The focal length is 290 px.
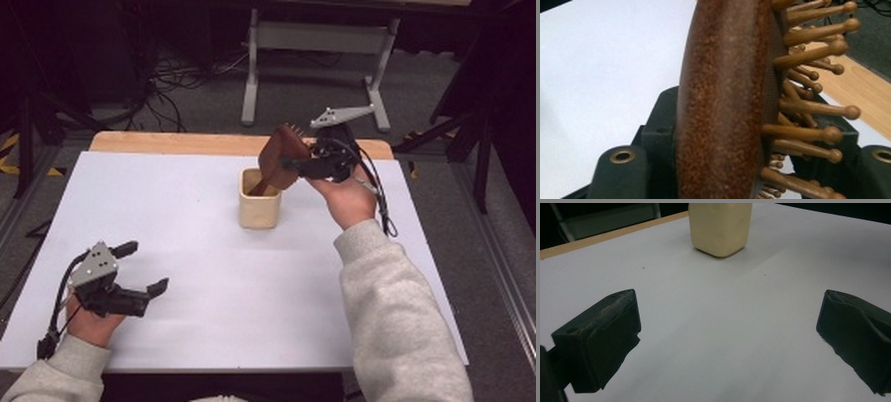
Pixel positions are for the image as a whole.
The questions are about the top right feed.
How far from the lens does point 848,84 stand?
0.386m

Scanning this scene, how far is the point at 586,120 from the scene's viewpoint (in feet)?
1.131

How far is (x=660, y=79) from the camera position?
1.254 feet

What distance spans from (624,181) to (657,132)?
0.71 inches

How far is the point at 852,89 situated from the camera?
1.251 feet

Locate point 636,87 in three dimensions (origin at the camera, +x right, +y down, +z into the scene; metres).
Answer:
(-0.104, -0.016, 0.375)

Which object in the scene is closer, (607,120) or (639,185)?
(639,185)

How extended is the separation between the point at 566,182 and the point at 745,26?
1.003 feet

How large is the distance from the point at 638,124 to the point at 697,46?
294 mm

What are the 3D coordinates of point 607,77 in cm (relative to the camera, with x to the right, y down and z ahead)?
(-14.7, -3.1, 38.7)

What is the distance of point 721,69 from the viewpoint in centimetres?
6.0

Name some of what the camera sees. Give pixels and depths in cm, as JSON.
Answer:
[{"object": "brush", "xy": [723, 95], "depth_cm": 6.0}]

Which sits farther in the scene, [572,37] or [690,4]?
[690,4]

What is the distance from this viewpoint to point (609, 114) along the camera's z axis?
350 mm

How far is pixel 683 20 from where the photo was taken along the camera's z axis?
458 millimetres

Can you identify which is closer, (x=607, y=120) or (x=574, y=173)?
(x=574, y=173)

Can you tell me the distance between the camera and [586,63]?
15.87 inches

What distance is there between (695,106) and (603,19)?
0.462 meters
